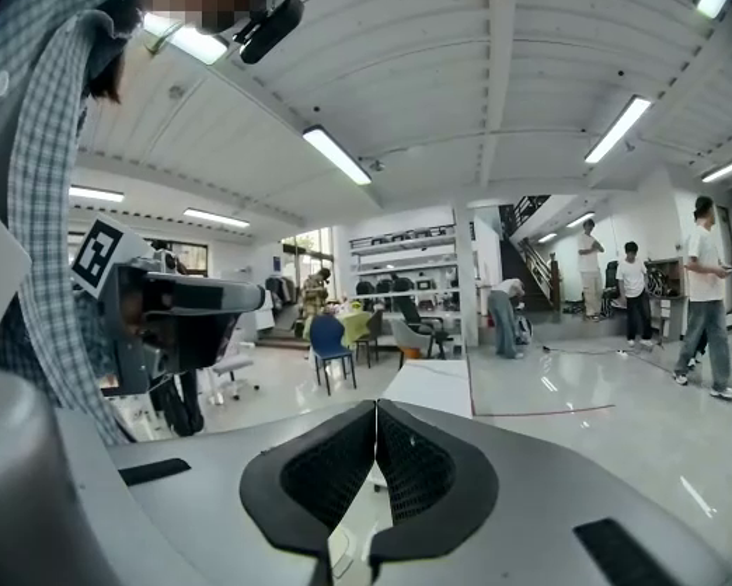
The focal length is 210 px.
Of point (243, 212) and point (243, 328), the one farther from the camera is point (243, 328).
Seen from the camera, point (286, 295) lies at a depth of 5.9 m.
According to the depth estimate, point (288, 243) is 5.7 m from the camera.
